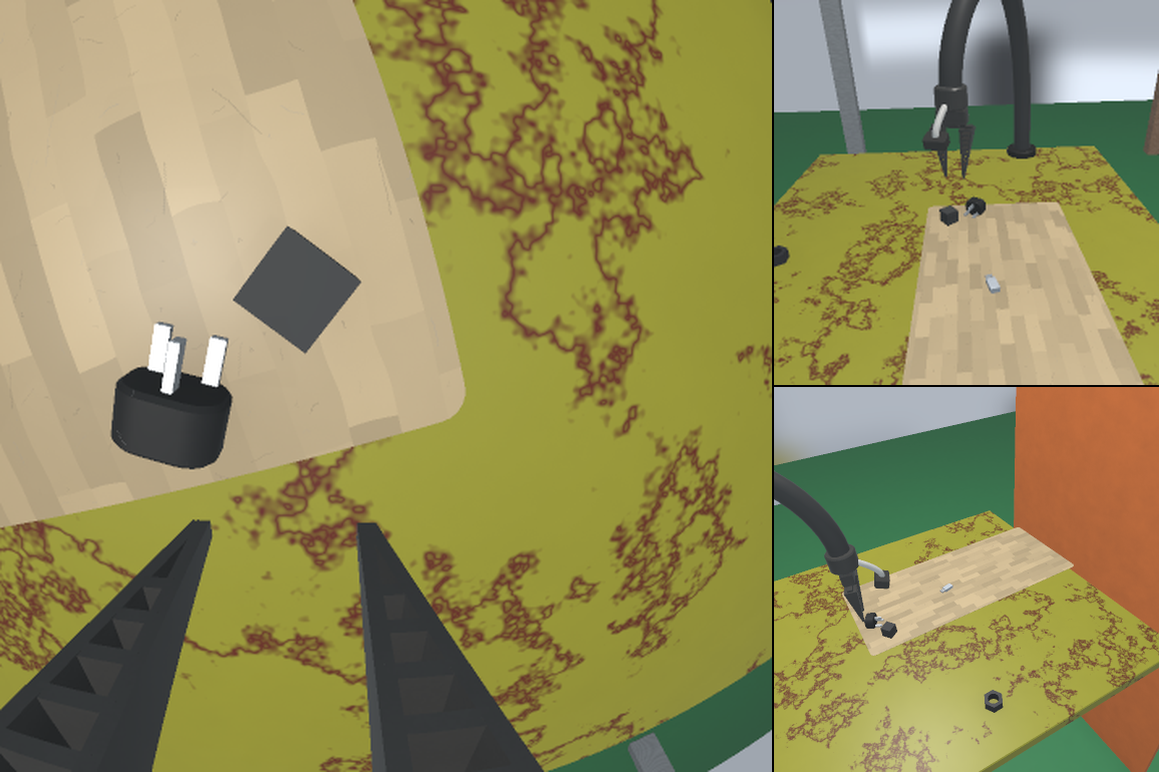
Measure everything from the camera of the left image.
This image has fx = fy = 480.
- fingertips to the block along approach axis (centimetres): 5.4
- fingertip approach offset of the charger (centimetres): 4.7
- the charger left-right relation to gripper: left
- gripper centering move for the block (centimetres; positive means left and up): [-0.1, 5.1]
